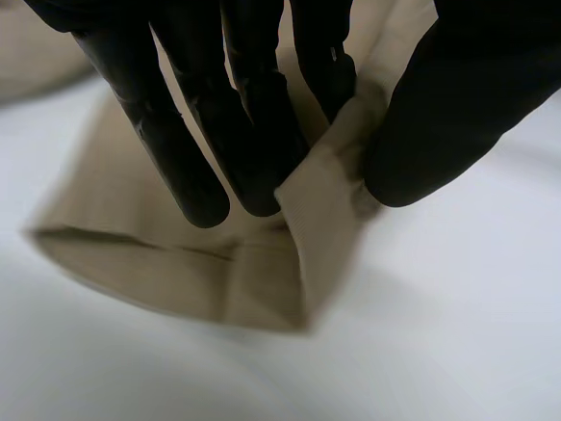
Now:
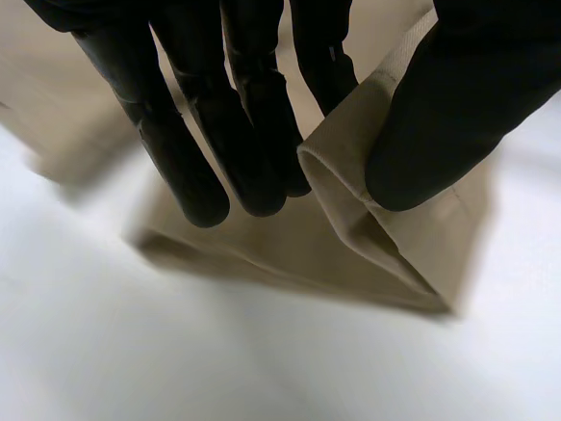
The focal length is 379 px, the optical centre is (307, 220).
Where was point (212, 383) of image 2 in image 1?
[222, 392]
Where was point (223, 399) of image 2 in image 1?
[236, 406]
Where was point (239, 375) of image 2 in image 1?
[249, 380]
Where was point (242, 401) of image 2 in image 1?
[256, 406]
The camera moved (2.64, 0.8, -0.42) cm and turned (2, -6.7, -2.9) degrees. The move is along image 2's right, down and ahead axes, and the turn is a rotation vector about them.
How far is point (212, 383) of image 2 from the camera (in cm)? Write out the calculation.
Same point in image 1: (222, 392)
Lens distortion: small
Corrected for the turn = (222, 392) rotated by (-2, 6.7, 2.9) degrees = (258, 401)
Parallax in x = 258 - 212 = 46 px
Pixels from centre = 258 - 307 = -49 px
Depth = (focal length × move right - pixels from centre × move ahead) / parallax = (379 × 2.64 - (-49) × (-0.42)) / 46 = (1000.56 - 20.58) / 46 = 979.98 / 46 = 21.3 cm
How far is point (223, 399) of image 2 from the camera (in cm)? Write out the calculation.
Same point in image 1: (236, 406)
Lens distortion: small
Corrected for the turn = (236, 406) rotated by (-2, 6.7, 2.9) degrees = (271, 417)
Parallax in x = 271 - 223 = 48 px
Pixels from centre = 271 - 307 = -36 px
Depth = (focal length × move right - pixels from centre × move ahead) / parallax = (379 × 2.64 - (-36) × (-0.42)) / 48 = (1000.56 - 15.12) / 48 = 985.44 / 48 = 20.5 cm
